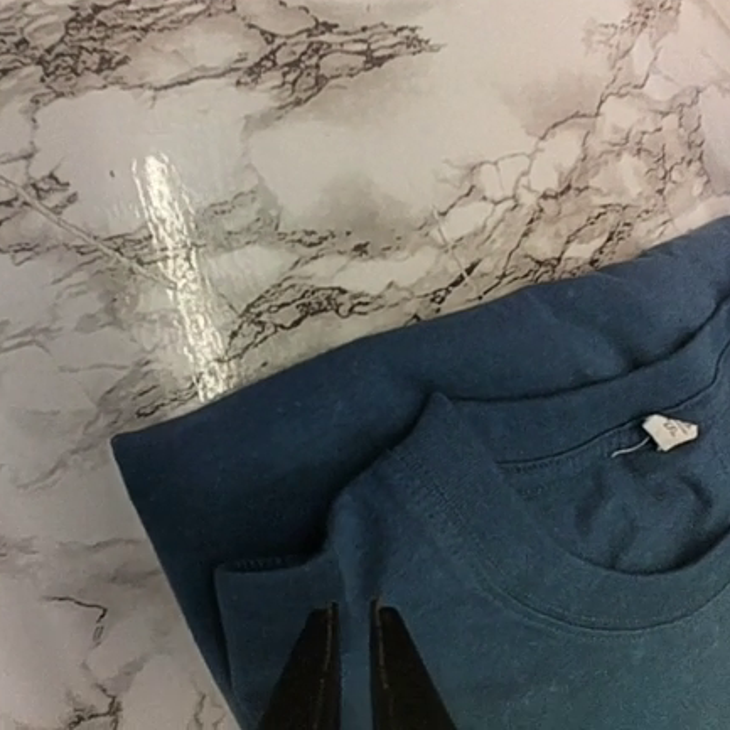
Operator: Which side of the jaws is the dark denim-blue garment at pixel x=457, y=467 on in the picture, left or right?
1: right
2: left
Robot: 1
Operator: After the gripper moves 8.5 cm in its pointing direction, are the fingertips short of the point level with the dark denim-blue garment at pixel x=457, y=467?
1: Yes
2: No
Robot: 2
